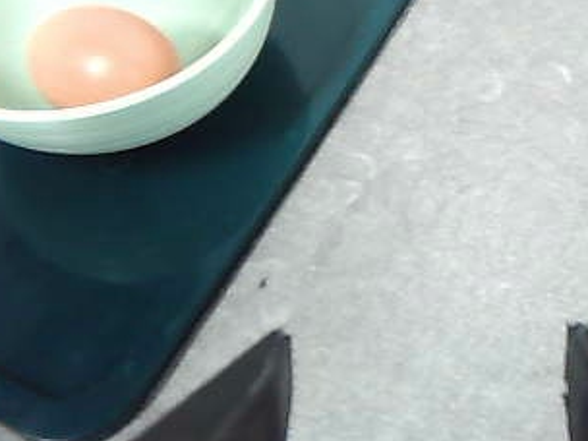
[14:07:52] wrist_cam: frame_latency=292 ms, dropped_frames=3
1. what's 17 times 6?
17 times 6 is 102.
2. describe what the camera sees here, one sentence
A brownish egg sits in a pale green bowl on a dark teal tray, on a mottled grey surface, with dark gripper tips at the bottom edge.
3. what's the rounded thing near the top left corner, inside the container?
It's an egg, brownish-orange in color.
4. the depth at the spot at (x=438, y=207)?
31.5 cm
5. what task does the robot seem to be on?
Possibly picking up or placing an egg
6. What's the length of the vector from the tan egg @ (x=101, y=55) to the spot at (x=267, y=418)?
22.8 cm
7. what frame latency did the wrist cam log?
The logged frame latency was 292 ms.
8. I need to know which of the spot at (x=478, y=12) and the spot at (x=66, y=380) is farther from the camera.
The spot at (x=478, y=12)
